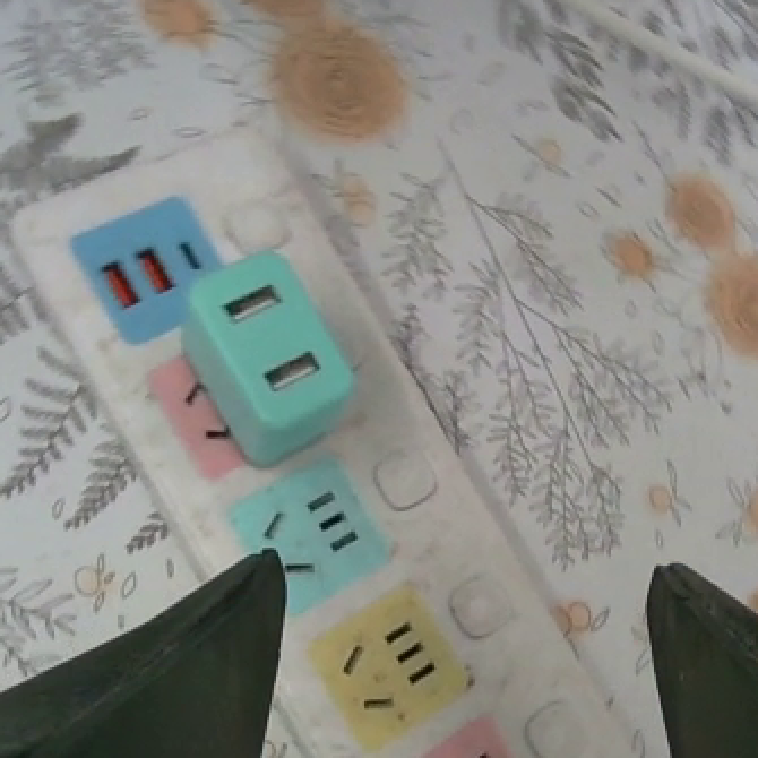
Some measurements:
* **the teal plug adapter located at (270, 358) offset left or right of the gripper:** 5 centimeters left
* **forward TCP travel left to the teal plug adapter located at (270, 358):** 7 centimeters
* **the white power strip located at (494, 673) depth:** 25 centimeters
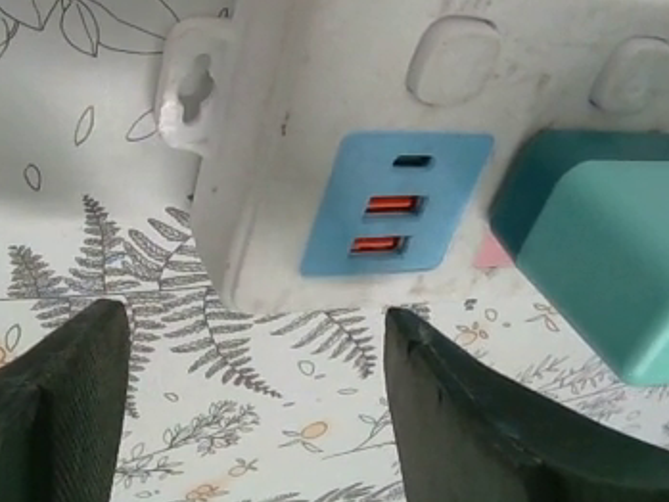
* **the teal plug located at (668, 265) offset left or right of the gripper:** 7 centimeters right
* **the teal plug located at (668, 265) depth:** 12 centimeters
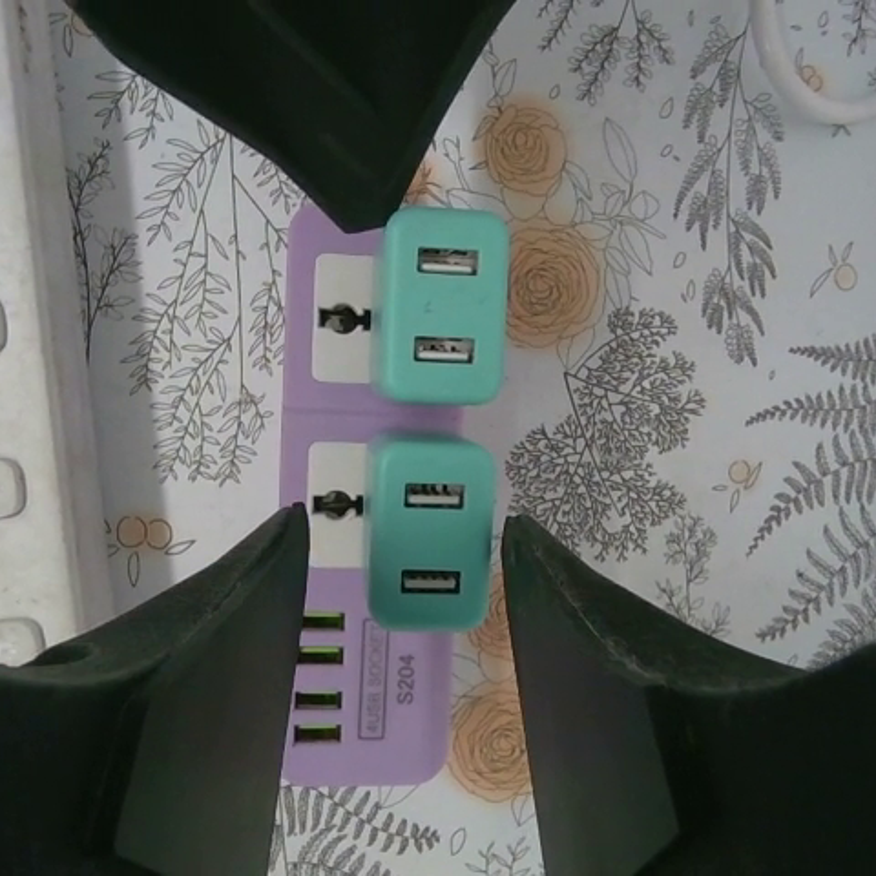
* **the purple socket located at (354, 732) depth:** 20 centimeters
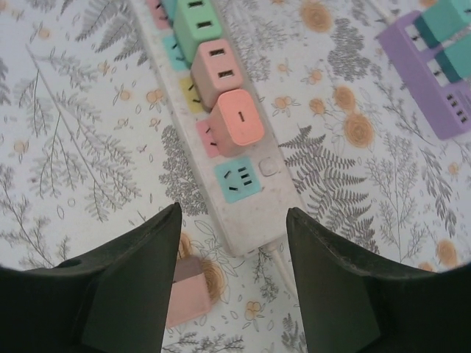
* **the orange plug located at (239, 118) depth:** 22 centimeters
